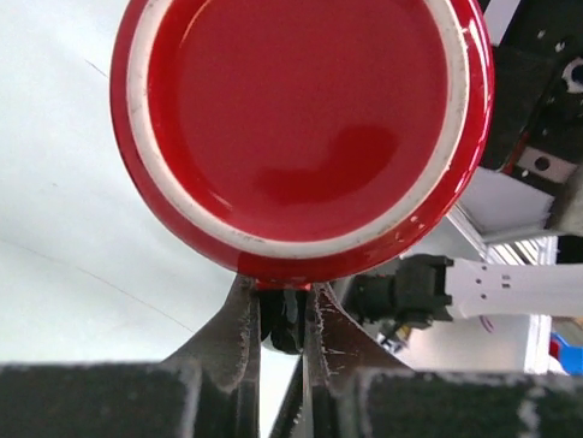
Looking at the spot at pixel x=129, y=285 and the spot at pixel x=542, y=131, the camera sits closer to the spot at pixel x=542, y=131.
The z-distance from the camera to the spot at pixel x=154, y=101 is 10.1 centimetres.
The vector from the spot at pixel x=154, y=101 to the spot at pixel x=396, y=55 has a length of 5.3 centimetres.
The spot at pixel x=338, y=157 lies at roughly 10.4 centimetres from the camera.
